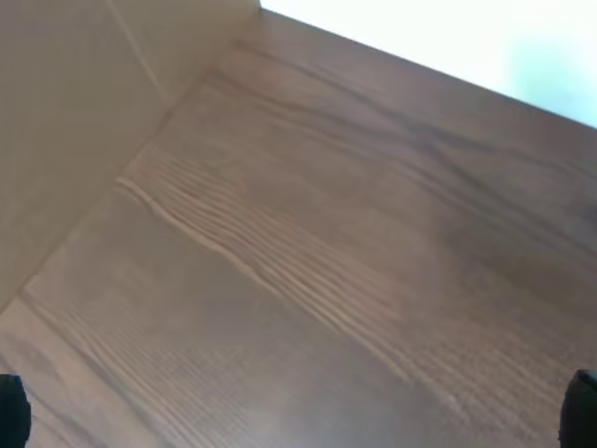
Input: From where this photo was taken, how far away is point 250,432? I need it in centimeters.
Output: 48.4cm
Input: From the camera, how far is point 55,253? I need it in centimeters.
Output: 61.0cm
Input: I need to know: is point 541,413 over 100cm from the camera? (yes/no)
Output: no
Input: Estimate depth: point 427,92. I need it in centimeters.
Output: 63.1cm
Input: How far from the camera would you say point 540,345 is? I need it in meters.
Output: 0.483m
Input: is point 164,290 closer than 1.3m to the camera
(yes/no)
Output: yes
